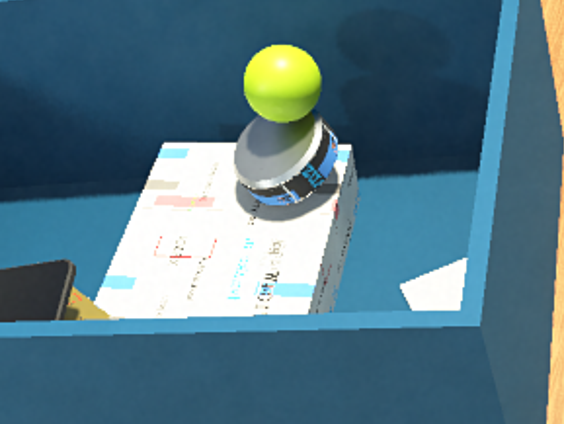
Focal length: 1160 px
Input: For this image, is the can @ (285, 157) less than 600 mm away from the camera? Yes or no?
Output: No
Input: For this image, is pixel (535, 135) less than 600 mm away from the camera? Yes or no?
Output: No
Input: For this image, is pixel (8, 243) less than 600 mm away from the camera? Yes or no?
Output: No
